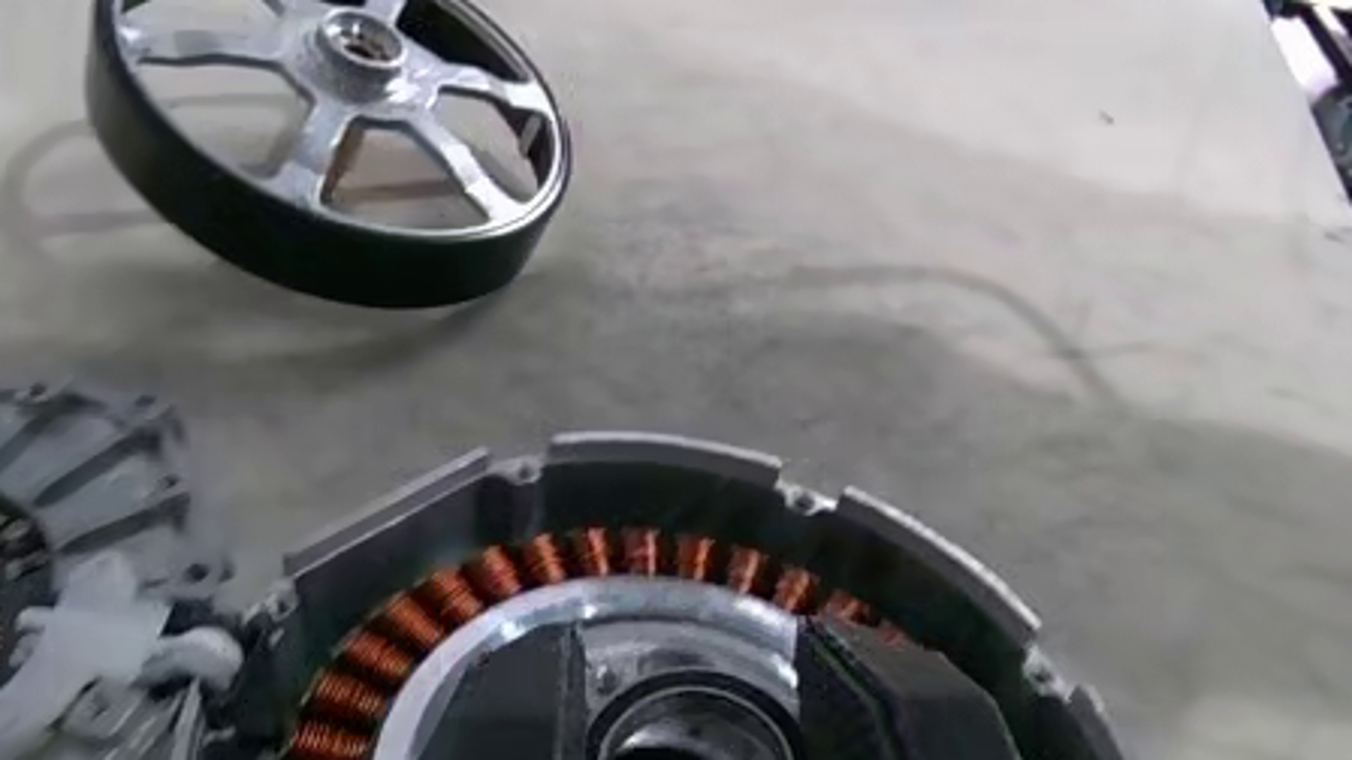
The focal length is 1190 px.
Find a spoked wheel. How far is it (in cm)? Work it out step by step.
Pixel: (381, 49)
Endpoints: (94, 1), (542, 224)
Span in pixels = √((542 − 94)² + (224 − 1)²) = 500 px
Physical span ≈ 8.2 cm
Depth = focal length × physical span / span in pixels = 1190 × 8.2 / 500 = 19.5 cm
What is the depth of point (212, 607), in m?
0.118
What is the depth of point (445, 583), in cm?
13.3
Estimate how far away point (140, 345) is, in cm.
20.0
